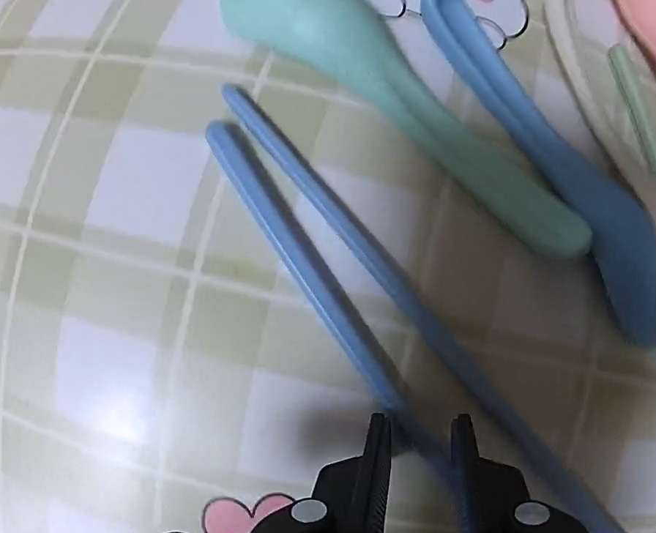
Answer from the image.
(1) I'm wondering how far the worktop at (56, 235) is from the surface at (566, 375). Report lengths in centimetres.
Solution: 17.3
(2) is the surface at (223, 222) closer than 19 cm to the camera
Write 1 for yes and 0 for no.
Solution: 1
(3) Looking at this photo, what's the depth of the worktop at (56, 235) in centimetres?
Solution: 12.7
(4) Measure the surface at (534, 221) to the surface at (154, 412), straight line. Report lengths in centimetres.
Solution: 12.7
(5) Estimate the camera's range to the surface at (203, 235). Report lengths in centimetres.
Solution: 13.0
(6) What is the Euclidean distance between the surface at (203, 235) and the surface at (407, 531) in centimetres?
Solution: 11.0
(7) Estimate the real-world distance between the surface at (617, 252) and the surface at (223, 222). Report lengths in centimetres.
Solution: 11.9
(8) I'd like the distance from the camera to the surface at (566, 375). Report lengths in centimetres.
Solution: 13.0
